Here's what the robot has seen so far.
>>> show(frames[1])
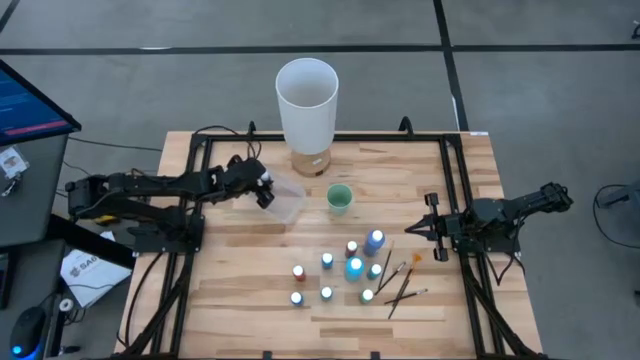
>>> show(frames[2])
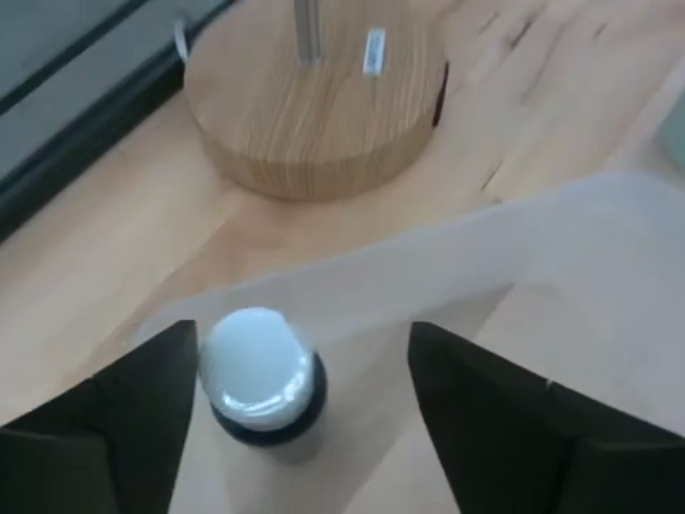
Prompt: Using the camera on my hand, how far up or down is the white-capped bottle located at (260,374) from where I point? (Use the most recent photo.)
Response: down: 0.005 m

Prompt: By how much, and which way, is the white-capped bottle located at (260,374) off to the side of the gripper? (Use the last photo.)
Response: left: 0.013 m

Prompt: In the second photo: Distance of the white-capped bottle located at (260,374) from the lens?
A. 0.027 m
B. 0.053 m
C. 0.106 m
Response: C.

